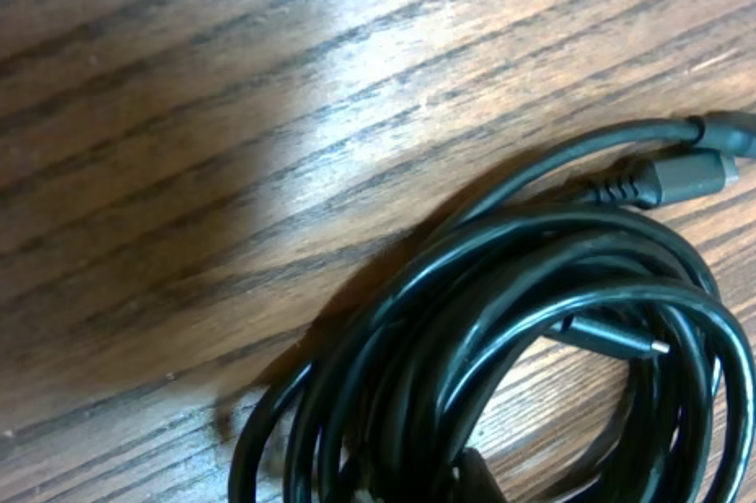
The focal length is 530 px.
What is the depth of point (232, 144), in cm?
7.9
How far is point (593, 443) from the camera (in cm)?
14.8
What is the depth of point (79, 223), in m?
0.07
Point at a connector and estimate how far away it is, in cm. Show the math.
Location: (743, 135)
Edges: (750, 156), (755, 114)
Span in the image = sqrt((755 - 750)**2 + (156 - 114)**2) = 42 px
True span ~ 1.0 cm
Depth = focal length * true span / span in the image = 530 * 1.0 / 42 = 12.6 cm
